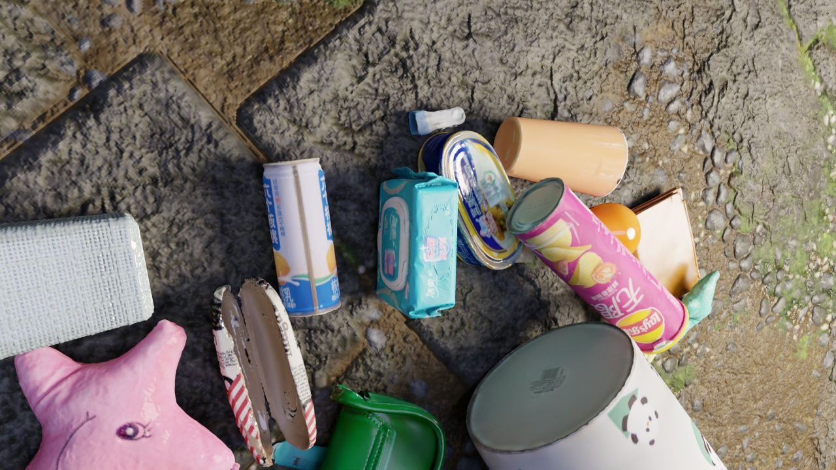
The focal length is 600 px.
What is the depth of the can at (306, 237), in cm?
53.0
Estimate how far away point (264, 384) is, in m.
0.488
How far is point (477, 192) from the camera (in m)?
0.579
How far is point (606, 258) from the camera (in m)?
0.565
